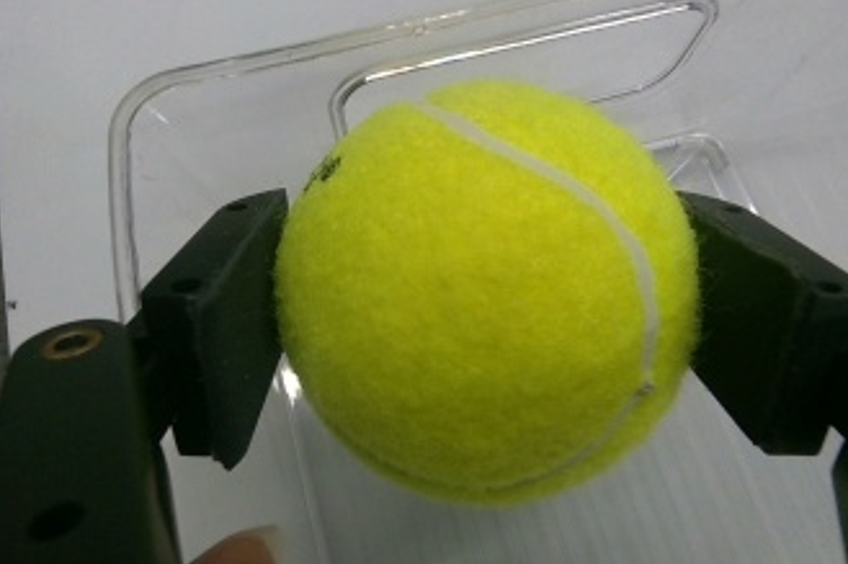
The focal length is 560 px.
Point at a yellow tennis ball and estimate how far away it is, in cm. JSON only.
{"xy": [480, 284], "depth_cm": 7.3}
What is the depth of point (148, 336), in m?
0.08
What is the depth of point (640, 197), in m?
0.08
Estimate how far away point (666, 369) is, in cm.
8.3
